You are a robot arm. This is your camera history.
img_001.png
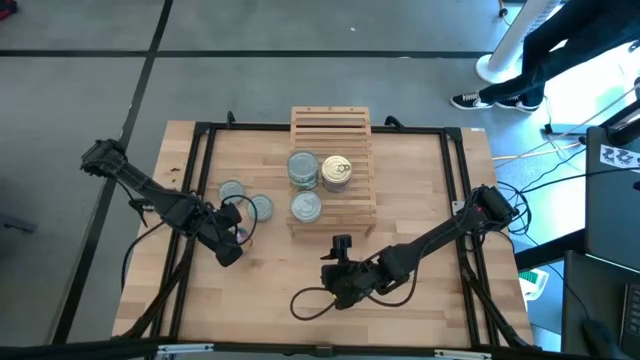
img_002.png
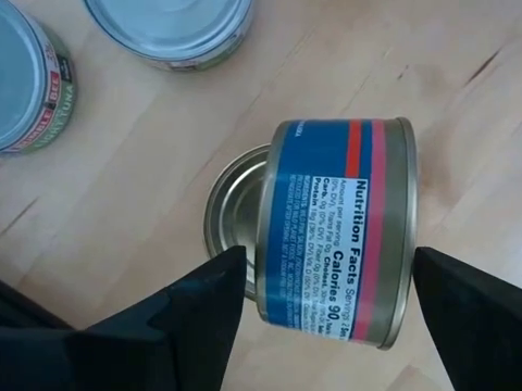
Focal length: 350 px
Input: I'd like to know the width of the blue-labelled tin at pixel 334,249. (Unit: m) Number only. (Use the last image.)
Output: 0.043
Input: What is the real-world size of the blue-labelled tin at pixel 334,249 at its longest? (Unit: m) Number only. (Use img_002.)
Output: 0.070
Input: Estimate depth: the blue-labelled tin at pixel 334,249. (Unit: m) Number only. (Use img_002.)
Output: 0.097
